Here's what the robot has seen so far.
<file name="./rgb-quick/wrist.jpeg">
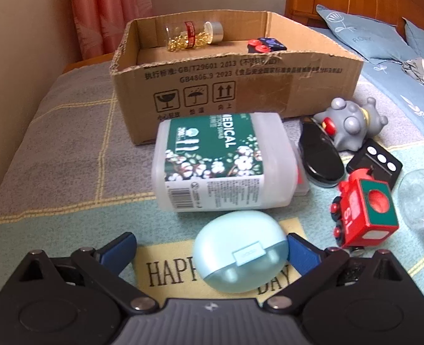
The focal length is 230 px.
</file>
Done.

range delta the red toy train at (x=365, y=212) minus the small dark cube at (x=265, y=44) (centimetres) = -15.6
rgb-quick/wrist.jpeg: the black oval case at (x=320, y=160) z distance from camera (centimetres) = 18.6
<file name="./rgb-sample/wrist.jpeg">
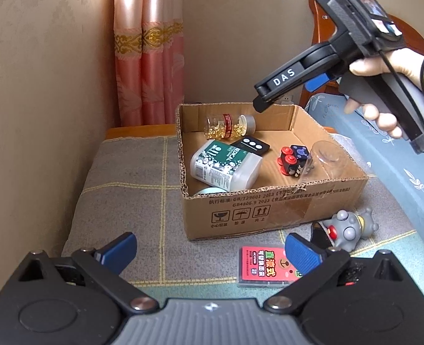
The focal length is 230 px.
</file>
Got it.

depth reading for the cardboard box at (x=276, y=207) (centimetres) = 26.2
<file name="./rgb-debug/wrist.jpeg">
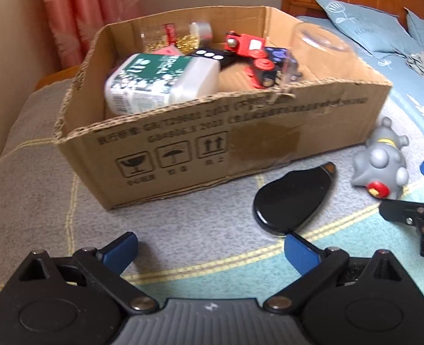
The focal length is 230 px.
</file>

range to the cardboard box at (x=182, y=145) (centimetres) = 13.3
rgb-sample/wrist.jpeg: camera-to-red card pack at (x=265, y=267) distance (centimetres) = 24.3
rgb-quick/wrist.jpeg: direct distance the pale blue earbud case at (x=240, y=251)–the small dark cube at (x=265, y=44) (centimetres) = 26.1
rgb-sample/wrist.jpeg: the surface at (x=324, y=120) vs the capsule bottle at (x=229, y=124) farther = surface at (x=324, y=120)
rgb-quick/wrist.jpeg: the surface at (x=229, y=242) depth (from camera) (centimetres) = 13.0
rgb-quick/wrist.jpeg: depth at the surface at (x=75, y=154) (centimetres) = 20.1
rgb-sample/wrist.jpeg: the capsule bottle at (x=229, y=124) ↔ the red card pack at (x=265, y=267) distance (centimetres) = 25.7
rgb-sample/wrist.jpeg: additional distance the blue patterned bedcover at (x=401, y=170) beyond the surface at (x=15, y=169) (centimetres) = 44.9
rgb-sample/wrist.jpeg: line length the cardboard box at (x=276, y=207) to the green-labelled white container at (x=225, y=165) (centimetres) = 8.5
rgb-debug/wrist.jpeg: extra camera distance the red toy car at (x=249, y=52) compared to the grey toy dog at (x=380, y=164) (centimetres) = 7.4
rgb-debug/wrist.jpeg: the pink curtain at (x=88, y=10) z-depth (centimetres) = 33.5
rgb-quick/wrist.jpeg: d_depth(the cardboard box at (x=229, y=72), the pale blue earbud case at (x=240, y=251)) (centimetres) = 5.0
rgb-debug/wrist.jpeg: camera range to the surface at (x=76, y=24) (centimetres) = 35.1
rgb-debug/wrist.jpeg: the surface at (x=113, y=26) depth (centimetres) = 25.1
